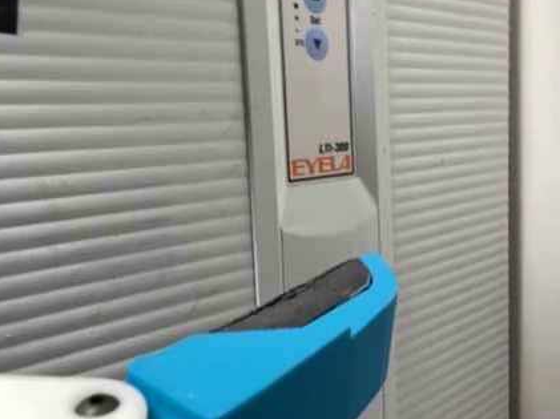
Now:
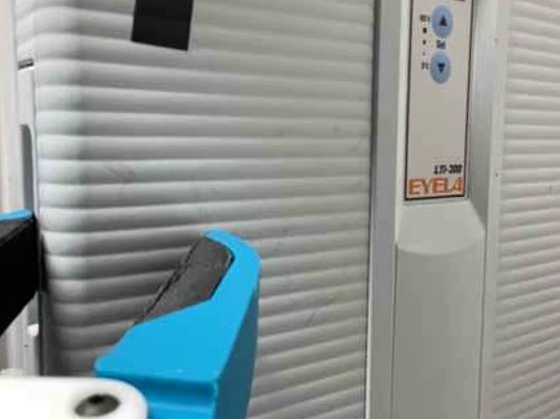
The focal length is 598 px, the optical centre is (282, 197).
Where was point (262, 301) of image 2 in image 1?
[134, 297]
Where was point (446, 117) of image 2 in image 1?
[326, 95]
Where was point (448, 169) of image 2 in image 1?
[334, 147]
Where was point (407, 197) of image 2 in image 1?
[291, 178]
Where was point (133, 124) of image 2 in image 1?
out of view
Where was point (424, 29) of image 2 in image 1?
[296, 5]
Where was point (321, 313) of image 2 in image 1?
[202, 306]
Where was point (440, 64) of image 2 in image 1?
[316, 40]
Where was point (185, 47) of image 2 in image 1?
[13, 30]
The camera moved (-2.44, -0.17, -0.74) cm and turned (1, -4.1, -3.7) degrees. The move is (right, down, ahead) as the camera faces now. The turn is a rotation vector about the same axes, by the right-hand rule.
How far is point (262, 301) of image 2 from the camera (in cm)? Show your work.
Match in image 1: (134, 297)
Lens distortion: small
Without the rotation = (134, 297) rotated by (-1, 4.1, 3.7) degrees = (172, 298)
Shift in x = 172 - 262 = -90 px
Pixels from centre = 172 - 282 = -110 px
Depth = (focal length * move right - pixels from centre * move ahead) / shift = (598 * (-2.44) - (-110) * (-0.74)) / (-90) = (-1459.12 - 81.4) / (-90) = -1540.52 / (-90) = 17.1 cm
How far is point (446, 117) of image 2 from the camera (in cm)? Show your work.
Match in image 1: (326, 95)
Lens distortion: small
Without the rotation = (326, 95) rotated by (-1, 4.1, 3.7) degrees = (375, 109)
Shift in x = 375 - 446 = -71 px
Pixels from centre = 375 - 282 = 93 px
Depth = (focal length * move right - pixels from centre * move ahead) / shift = (598 * (-2.44) - 93 * (-0.74)) / (-71) = (-1459.12 - (-68.82)) / (-71) = -1390.3 / (-71) = 19.6 cm
